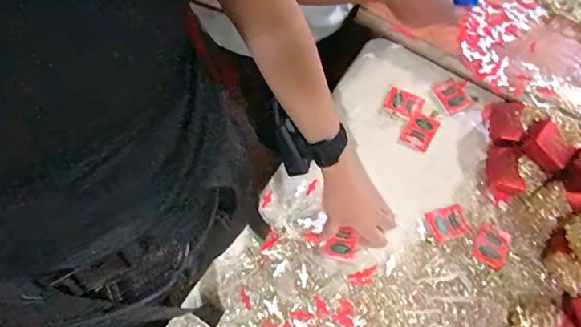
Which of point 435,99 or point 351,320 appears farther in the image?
point 435,99

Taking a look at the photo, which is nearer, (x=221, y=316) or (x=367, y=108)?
(x=221, y=316)

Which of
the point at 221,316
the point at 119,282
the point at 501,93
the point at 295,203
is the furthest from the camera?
the point at 501,93

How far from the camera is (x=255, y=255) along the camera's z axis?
656 mm

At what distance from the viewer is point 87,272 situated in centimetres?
35.4

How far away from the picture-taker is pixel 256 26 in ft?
1.356

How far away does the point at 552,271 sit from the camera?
0.651 m

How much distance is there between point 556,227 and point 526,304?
11.7 cm

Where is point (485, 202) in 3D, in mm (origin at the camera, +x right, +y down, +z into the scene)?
(293, 58, 702)

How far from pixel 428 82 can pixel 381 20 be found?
0.134 meters

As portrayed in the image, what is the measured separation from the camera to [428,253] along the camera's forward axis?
26.25 inches

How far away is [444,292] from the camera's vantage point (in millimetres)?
649

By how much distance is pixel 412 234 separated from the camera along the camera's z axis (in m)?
0.676

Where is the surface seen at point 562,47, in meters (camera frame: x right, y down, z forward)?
(0.474, -0.202, 0.815)

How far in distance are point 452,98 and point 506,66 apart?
0.372 feet

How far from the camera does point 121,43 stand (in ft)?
1.019

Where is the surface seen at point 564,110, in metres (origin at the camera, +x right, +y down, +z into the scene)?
(0.439, -0.085, 0.750)

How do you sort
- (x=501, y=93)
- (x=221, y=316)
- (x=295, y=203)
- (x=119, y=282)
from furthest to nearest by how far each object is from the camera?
(x=501, y=93)
(x=295, y=203)
(x=221, y=316)
(x=119, y=282)

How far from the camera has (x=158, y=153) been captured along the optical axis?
336 mm

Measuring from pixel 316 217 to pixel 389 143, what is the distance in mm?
168

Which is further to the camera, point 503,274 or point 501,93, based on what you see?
point 501,93

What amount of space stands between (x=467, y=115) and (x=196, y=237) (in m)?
0.525

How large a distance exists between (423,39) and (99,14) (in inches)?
24.56
